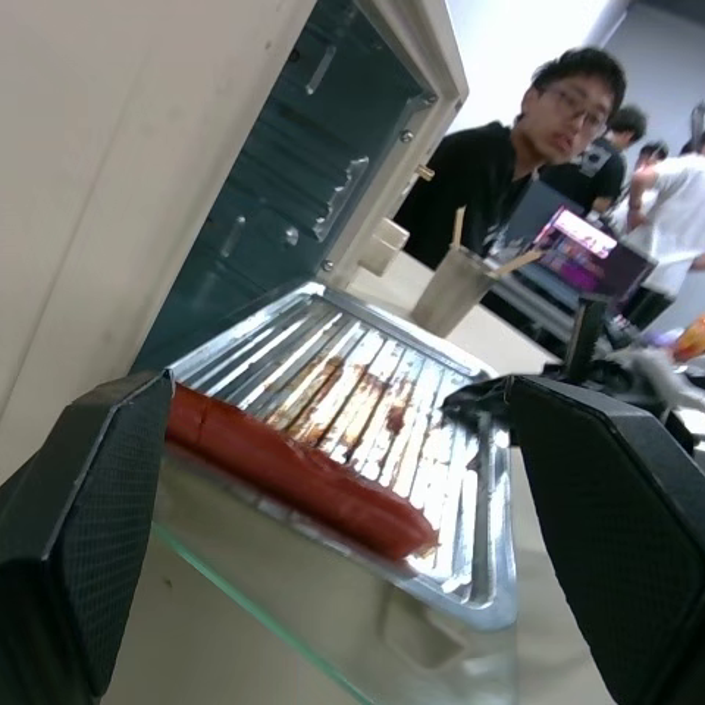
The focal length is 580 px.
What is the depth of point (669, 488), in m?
0.07
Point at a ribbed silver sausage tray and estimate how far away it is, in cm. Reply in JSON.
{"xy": [344, 375], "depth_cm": 33.1}
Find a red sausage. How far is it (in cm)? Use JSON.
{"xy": [288, 470], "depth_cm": 17.0}
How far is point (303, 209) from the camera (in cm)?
43.3
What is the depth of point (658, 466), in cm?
6.8
